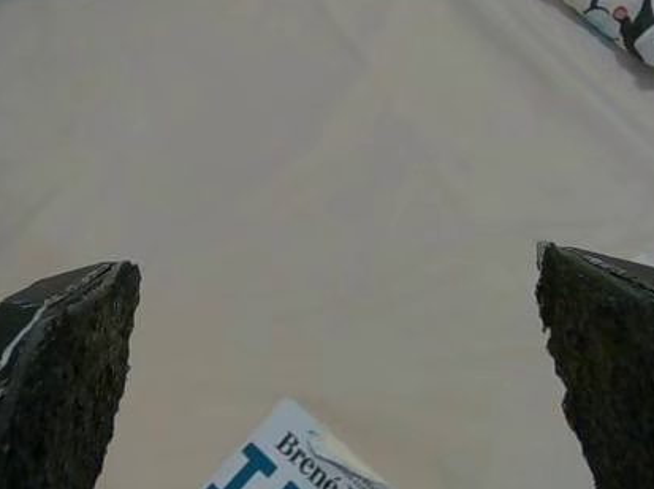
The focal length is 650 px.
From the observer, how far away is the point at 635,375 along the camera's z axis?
82mm

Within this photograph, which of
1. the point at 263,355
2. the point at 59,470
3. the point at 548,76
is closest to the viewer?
the point at 59,470

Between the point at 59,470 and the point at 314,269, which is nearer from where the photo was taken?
the point at 59,470

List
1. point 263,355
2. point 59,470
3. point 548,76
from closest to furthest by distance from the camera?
point 59,470, point 263,355, point 548,76

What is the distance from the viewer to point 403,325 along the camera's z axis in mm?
419

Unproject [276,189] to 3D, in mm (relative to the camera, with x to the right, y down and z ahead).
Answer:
(-40, -43, 505)

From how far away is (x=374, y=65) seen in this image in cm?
57.0

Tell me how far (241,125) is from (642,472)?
1.655ft

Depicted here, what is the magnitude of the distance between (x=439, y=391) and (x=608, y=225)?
16.0 cm

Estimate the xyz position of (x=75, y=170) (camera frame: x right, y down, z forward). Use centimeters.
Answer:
(-22.4, -6.5, 56.0)

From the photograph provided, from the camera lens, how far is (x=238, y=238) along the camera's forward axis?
48.1 cm

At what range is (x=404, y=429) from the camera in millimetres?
380

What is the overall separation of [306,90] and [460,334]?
0.874 feet

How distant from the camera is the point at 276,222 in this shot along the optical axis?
19.10 inches

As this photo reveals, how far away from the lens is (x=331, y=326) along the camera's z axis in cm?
42.6

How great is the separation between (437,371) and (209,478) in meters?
0.148

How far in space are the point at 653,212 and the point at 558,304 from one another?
1.236 ft

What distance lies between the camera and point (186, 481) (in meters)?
0.379

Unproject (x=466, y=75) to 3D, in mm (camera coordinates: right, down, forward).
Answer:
(115, -140, 542)

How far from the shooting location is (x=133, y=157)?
0.557 meters

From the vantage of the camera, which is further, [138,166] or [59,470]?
[138,166]

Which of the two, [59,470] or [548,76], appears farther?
[548,76]
